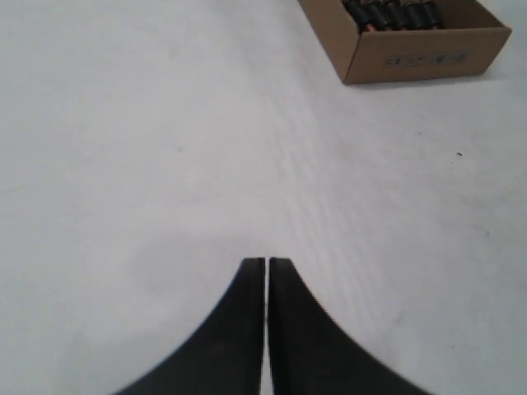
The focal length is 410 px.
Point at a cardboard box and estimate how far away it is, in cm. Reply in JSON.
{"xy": [462, 49], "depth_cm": 36.1}
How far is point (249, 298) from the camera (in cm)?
9.1
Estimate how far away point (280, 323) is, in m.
0.085
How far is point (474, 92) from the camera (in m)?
0.382
